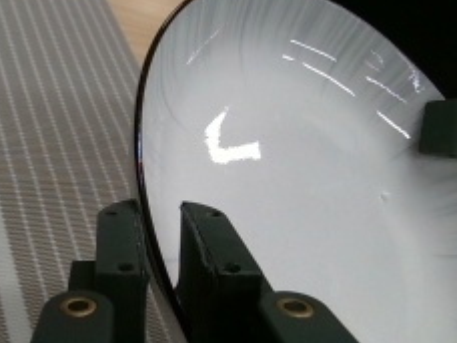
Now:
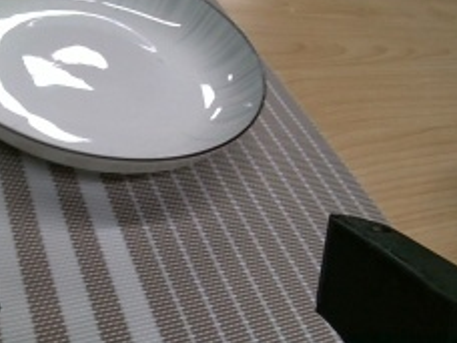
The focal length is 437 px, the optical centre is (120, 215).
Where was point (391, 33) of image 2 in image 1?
hidden
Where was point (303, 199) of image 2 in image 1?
hidden
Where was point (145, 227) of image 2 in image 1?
out of view
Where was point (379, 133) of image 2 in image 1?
hidden
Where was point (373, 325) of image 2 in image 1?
on the gripper
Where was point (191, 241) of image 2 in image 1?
out of view
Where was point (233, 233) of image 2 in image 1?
out of view
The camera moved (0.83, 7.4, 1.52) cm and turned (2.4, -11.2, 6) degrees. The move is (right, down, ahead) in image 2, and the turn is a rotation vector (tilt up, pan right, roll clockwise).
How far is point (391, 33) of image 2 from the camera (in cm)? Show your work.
Same point in image 1: hidden, so can't triangulate
Depth: about 39.6 cm
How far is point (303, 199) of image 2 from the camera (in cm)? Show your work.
Same point in image 1: hidden, so can't triangulate
Depth: about 22.9 cm
